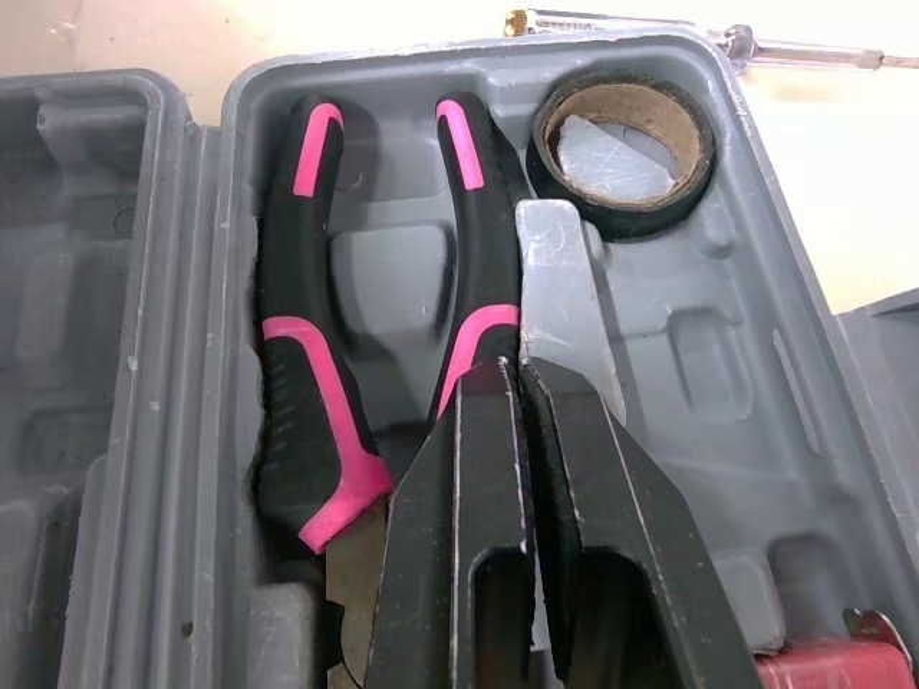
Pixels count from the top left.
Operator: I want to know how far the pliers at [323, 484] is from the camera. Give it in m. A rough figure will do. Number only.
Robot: 0.09
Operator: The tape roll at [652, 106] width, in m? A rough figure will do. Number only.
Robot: 0.04
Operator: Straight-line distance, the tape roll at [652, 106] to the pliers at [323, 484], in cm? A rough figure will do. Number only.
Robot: 11
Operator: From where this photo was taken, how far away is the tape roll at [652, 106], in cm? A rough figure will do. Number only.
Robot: 13
